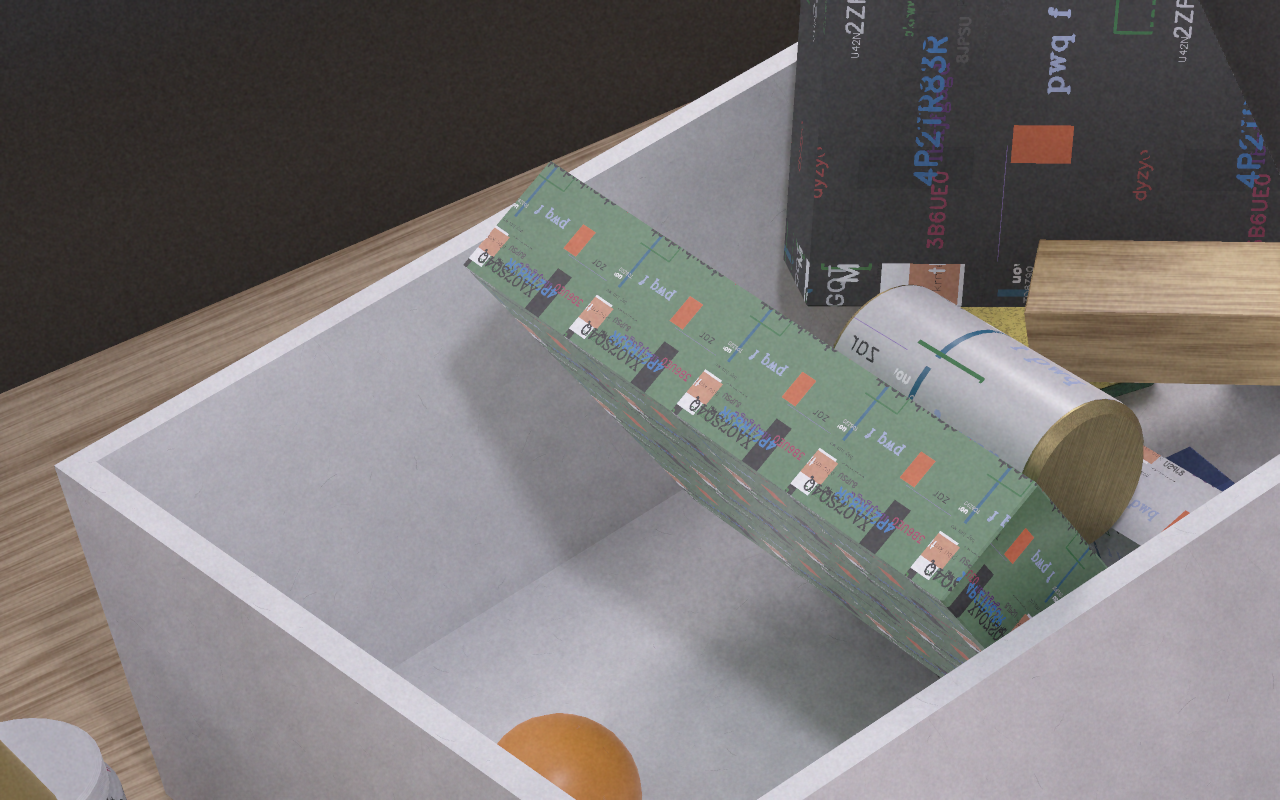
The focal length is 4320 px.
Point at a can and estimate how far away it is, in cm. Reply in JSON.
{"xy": [1004, 400], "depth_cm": 164.7}
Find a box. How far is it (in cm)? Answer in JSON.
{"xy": [783, 430], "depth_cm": 154.7}
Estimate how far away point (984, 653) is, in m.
1.488
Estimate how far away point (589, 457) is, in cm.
186.2
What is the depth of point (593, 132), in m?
2.173
